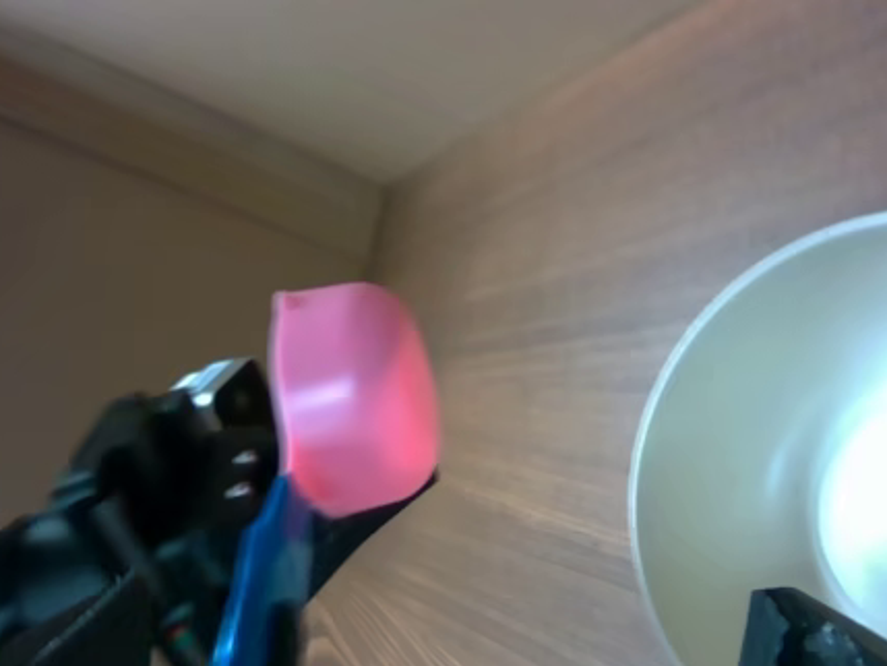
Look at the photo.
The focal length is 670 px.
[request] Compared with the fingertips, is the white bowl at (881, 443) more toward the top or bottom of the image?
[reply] top
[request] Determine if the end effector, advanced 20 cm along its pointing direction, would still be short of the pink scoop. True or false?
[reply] false
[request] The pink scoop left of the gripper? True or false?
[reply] true
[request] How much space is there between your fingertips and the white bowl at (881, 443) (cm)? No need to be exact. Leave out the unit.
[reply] 22
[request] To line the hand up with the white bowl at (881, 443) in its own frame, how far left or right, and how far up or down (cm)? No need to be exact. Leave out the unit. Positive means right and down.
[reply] 16, 6
